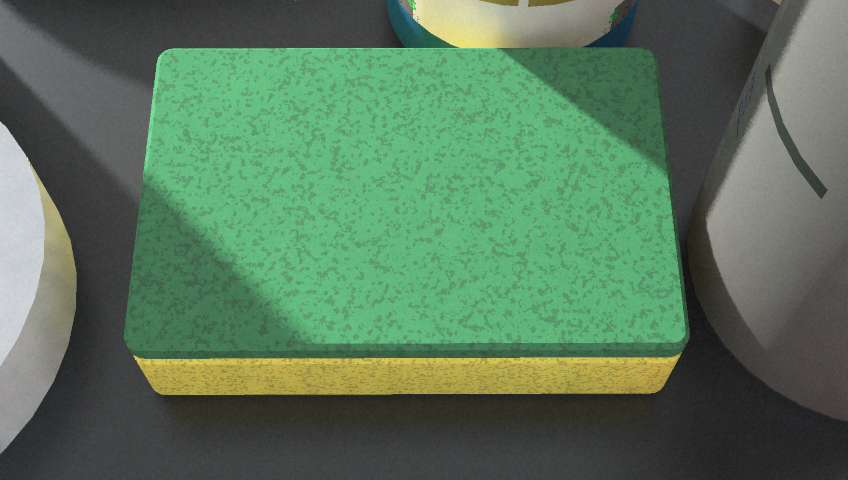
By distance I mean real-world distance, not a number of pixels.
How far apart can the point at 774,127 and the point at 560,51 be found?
67 millimetres

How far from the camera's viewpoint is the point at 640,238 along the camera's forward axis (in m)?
0.23

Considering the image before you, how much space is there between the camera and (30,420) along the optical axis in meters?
0.24

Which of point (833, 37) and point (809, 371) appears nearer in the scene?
point (833, 37)

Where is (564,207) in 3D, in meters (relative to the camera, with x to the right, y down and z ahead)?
(0.028, -0.006, 0.230)

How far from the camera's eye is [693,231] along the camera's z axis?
246mm

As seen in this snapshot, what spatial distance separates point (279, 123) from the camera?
0.782 feet

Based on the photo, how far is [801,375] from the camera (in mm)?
225

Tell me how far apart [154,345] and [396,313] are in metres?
0.05

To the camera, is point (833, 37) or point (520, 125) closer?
point (833, 37)

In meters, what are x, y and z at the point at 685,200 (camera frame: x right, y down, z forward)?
(0.059, -0.009, 0.262)

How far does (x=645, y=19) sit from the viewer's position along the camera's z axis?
285 mm

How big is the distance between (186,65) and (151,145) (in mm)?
21

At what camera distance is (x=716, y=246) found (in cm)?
22.8

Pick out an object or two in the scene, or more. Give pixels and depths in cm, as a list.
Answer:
- sponge (407, 223): 22.8 cm

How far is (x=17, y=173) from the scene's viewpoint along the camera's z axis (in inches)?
9.33

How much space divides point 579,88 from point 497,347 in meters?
0.06

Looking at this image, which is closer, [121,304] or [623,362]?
[623,362]
